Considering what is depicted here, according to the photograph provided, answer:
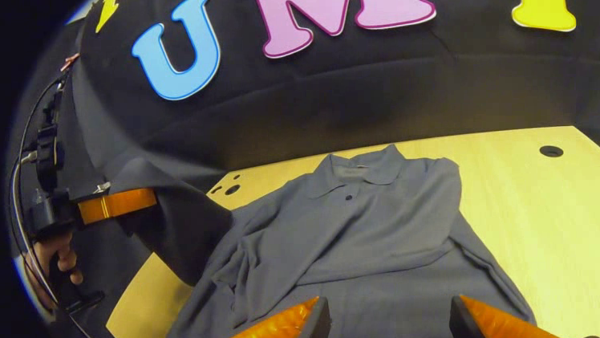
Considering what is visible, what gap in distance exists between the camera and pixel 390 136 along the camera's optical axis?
64.0cm

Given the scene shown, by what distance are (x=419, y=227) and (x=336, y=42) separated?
44.9cm

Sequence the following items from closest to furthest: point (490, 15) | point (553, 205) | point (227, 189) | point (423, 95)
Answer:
point (553, 205) < point (490, 15) < point (423, 95) < point (227, 189)

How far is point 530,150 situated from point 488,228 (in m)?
0.30

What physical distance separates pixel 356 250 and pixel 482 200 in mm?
233

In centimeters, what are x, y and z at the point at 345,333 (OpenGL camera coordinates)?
(3.6, -21.1, -23.8)

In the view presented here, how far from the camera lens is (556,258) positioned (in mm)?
179

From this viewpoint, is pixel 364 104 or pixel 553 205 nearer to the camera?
pixel 553 205

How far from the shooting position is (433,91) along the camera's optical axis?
0.51 metres

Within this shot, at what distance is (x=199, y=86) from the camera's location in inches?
26.33

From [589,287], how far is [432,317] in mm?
201

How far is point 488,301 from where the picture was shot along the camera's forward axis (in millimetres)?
186

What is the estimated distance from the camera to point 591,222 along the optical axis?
0.18 metres

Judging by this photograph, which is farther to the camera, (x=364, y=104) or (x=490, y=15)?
(x=364, y=104)

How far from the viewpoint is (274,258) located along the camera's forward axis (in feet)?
1.29

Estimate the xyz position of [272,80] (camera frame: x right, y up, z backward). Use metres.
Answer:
(-0.082, 0.245, -0.612)

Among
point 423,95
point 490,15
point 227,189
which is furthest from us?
point 227,189

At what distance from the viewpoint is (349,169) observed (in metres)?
0.59

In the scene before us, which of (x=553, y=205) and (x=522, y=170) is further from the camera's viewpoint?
(x=522, y=170)

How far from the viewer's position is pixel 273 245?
0.43m

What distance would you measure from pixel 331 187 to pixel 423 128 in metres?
0.29

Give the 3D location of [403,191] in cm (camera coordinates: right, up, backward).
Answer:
(18.0, -4.4, -42.2)

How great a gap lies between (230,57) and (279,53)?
0.14m
